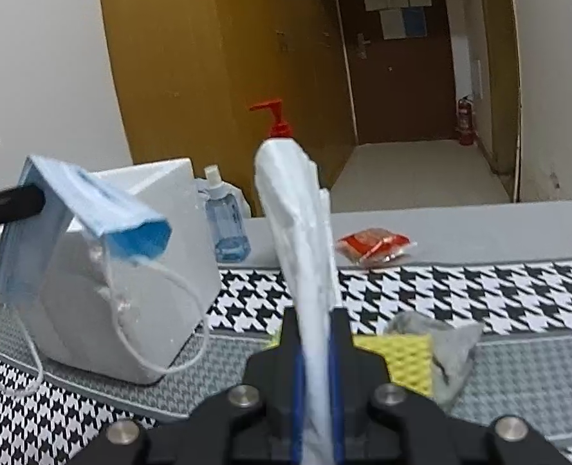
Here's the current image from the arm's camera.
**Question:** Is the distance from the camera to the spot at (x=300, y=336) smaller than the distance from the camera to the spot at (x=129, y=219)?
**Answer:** Yes.

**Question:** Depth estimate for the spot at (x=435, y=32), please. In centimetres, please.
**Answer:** About 320 centimetres.

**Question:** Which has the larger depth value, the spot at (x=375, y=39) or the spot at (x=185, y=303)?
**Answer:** The spot at (x=375, y=39).

